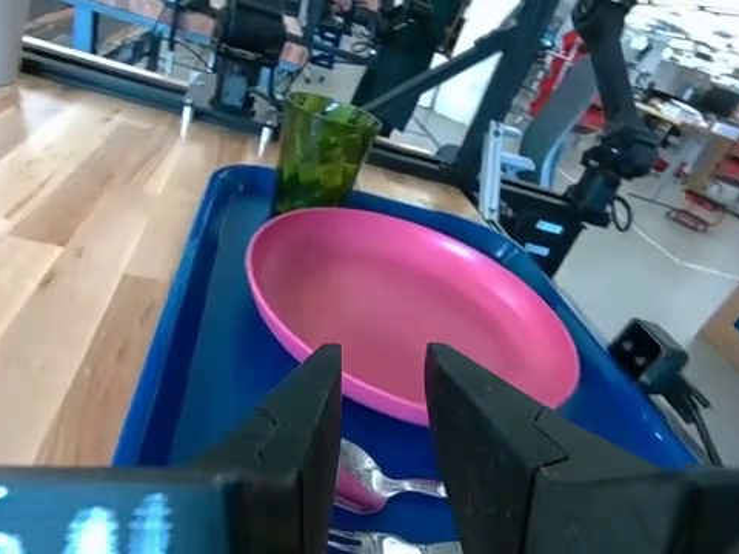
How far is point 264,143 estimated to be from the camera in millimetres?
681

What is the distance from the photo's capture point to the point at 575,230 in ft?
2.918

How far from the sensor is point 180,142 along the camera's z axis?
0.590 m

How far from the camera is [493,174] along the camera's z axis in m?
0.740

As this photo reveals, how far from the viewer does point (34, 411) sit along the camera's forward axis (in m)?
0.231

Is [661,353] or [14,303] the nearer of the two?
[14,303]

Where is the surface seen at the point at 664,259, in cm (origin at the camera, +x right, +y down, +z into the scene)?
(228.2, -13.7, 396.8)

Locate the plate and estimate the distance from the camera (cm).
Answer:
(410, 314), 41.3 cm

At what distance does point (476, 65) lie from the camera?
749 mm

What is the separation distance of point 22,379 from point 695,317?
3.624 m

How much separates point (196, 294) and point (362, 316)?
12.6 cm

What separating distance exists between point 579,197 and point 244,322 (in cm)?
72.2

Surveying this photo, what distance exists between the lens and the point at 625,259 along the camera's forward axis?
368.7cm

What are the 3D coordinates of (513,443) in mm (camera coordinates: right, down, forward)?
(19, 22, 66)

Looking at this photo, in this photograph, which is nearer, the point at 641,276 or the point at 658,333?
the point at 658,333

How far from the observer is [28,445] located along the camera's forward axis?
216 millimetres

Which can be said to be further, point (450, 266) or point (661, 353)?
point (450, 266)

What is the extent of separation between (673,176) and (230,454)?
5.956 m
